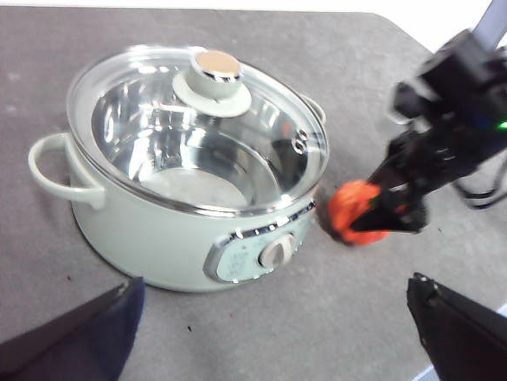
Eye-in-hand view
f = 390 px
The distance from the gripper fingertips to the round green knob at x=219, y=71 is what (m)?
0.251
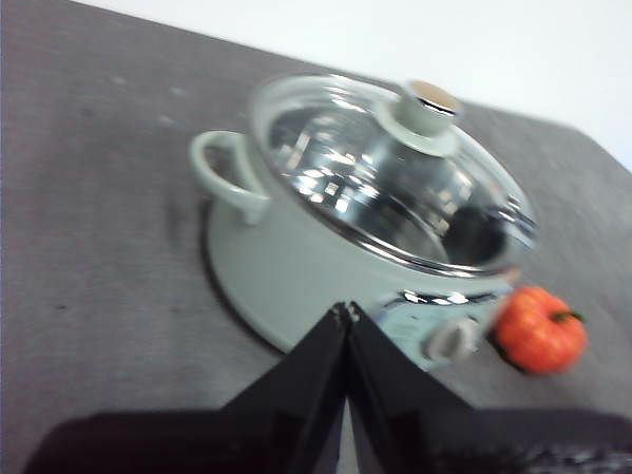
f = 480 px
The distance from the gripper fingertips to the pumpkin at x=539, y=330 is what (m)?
0.354
